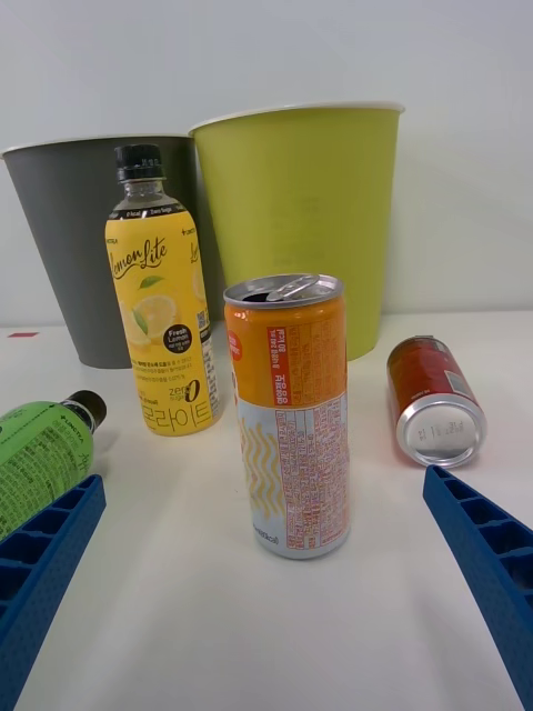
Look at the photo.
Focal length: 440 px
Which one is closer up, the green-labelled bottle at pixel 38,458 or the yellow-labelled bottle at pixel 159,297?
The green-labelled bottle.
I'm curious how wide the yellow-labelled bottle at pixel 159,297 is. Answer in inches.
Approx. 2.4 in.
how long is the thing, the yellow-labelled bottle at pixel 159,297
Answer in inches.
Approx. 8.1 in.
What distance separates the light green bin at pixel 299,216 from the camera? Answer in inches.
Approx. 14.7 in.
